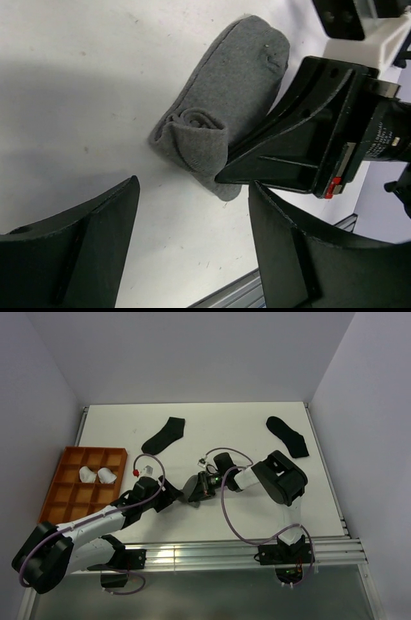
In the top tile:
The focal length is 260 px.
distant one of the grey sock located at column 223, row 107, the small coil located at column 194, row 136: the grey sock
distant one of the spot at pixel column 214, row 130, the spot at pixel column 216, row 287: the spot at pixel column 216, row 287
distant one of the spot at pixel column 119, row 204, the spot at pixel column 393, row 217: the spot at pixel column 393, row 217
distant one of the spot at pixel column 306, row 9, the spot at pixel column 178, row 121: the spot at pixel column 306, row 9
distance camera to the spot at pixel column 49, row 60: 12 centimetres
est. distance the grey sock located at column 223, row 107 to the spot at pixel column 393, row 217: 65 centimetres
